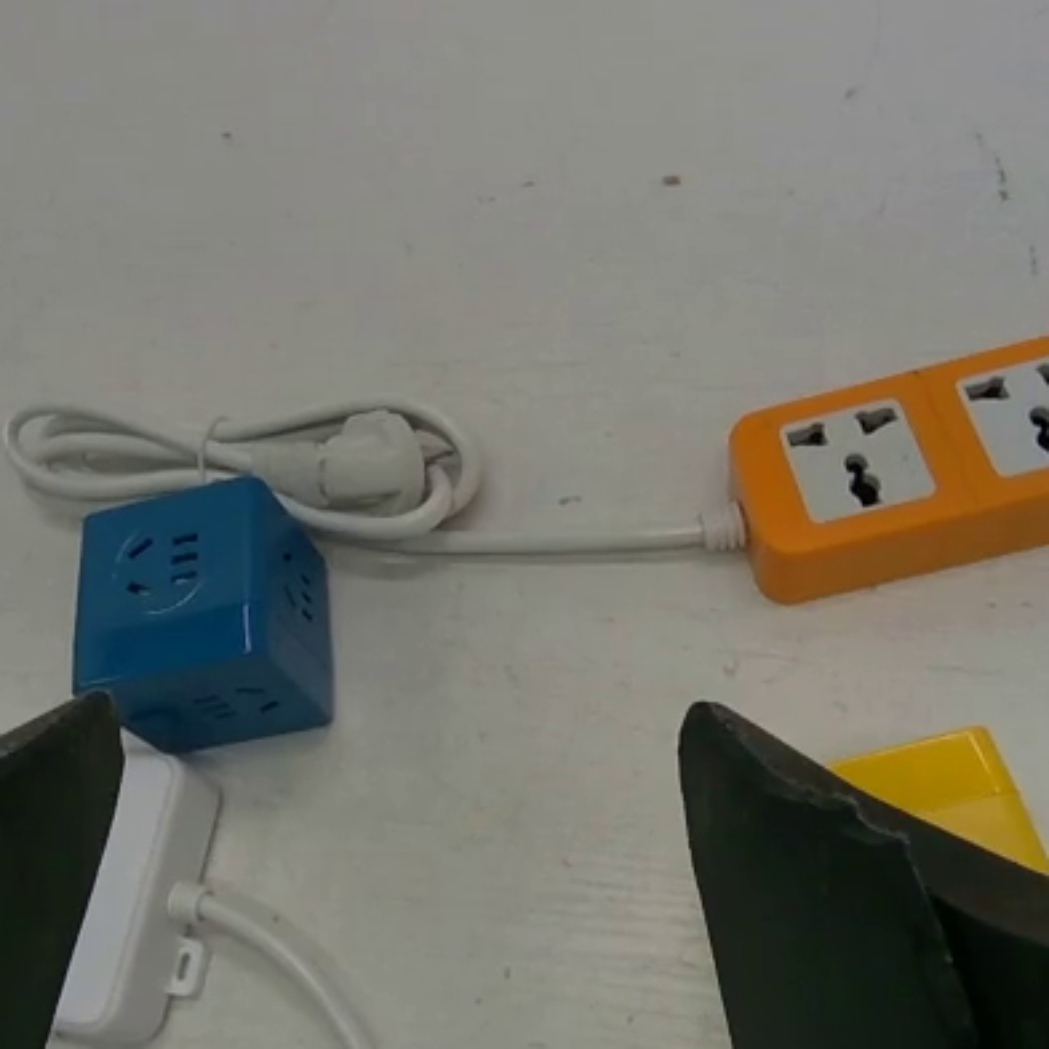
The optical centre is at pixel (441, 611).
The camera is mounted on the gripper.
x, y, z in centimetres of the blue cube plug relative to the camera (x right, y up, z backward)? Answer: -6.6, -0.5, -28.6
